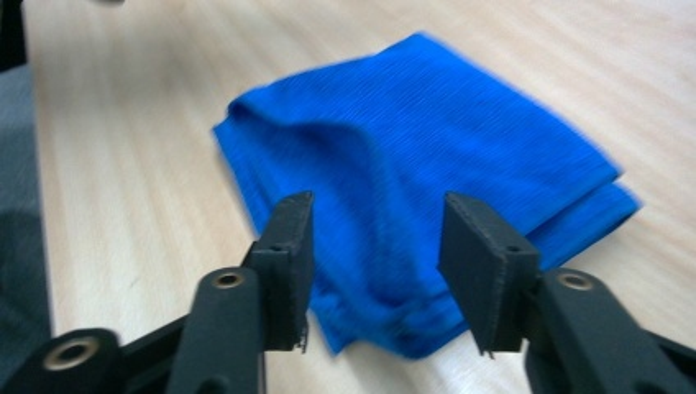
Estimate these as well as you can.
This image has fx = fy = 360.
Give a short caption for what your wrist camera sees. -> Folded blue cloth on a wooden table
Is the spot at pixel (247, 178) farther from the camera than the spot at pixel (278, 319)? -> Yes
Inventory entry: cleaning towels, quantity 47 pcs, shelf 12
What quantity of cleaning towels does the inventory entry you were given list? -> 47 pcs
Give the depth of the spot at pixel (89, 186) relative to the camera. In millimetres, please. -> 203 mm
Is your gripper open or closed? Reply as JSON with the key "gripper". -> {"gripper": "open"}
For this image, determine the depth of the cloth at (427, 164). In millimetres, please. -> 169 mm
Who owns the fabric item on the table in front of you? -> Can't tell from the photo.
Estimate the camera's range to the worktop at (122, 148). In millimetres, please. -> 218 mm
